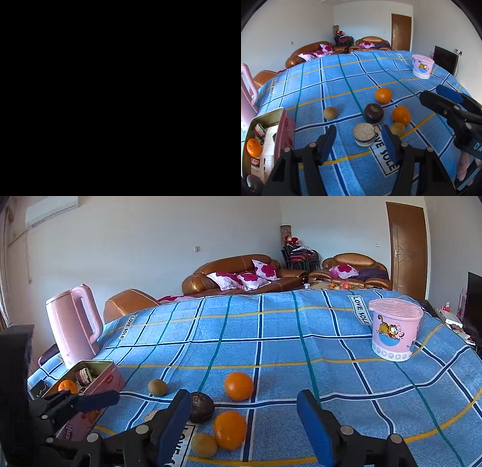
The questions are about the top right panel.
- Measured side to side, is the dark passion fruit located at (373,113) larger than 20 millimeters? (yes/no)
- Yes.
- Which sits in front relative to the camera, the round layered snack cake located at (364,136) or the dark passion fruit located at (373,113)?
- The round layered snack cake.
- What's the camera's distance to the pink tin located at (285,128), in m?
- 0.121 meters.
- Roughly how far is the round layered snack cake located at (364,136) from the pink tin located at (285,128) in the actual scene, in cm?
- 14.0 centimeters.
